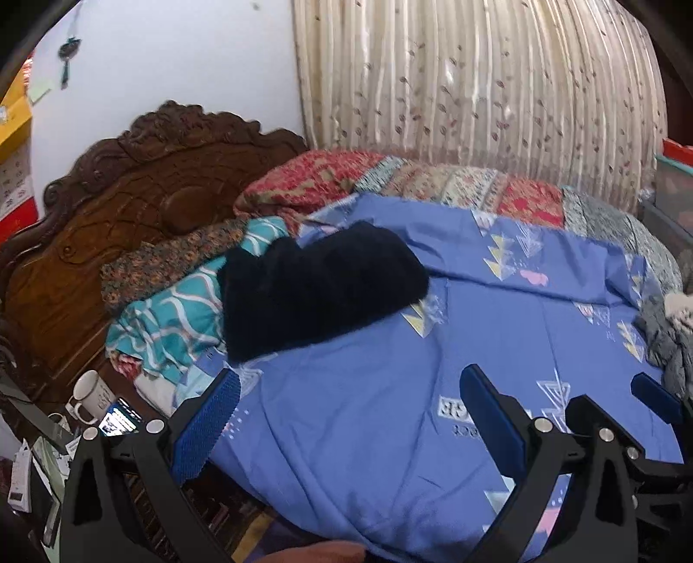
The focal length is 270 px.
lens-to-point at x=276, y=105 distance - 108.1 cm
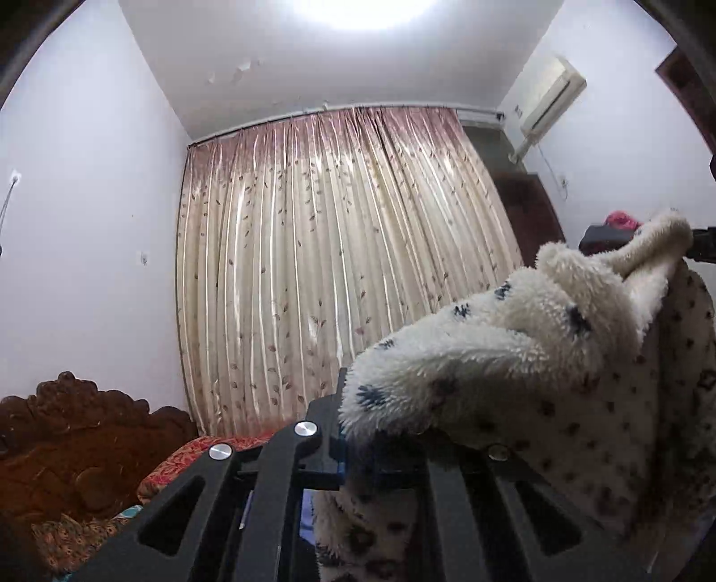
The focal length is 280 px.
lens-to-point at x=455, y=347 distance - 6.8 cm
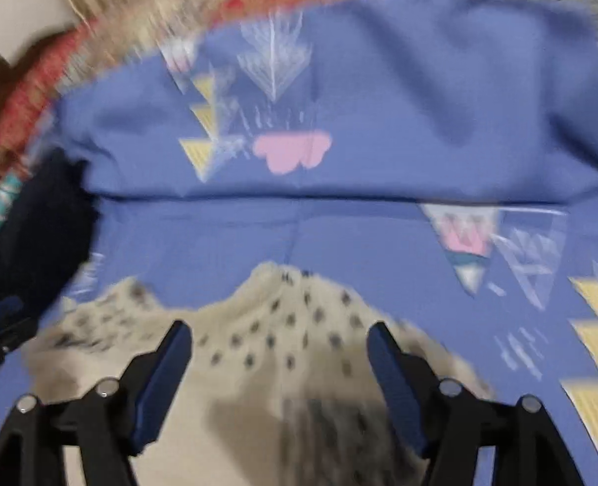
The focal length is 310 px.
lens-to-point at x=527, y=341 distance - 16.4 cm
